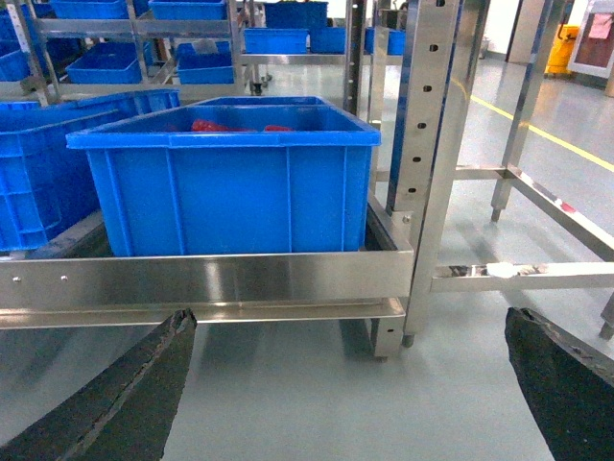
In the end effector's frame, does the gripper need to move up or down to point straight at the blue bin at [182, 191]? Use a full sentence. To aim directly at the blue bin at [182, 191], the end effector must shift, in its own frame, down.
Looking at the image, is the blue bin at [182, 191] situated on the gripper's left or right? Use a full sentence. For alignment with the blue bin at [182, 191], the direction of travel is left.
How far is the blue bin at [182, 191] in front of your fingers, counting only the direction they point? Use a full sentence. Along the tool axis, the blue bin at [182, 191] sits beyond the tool tip by 34.7cm.
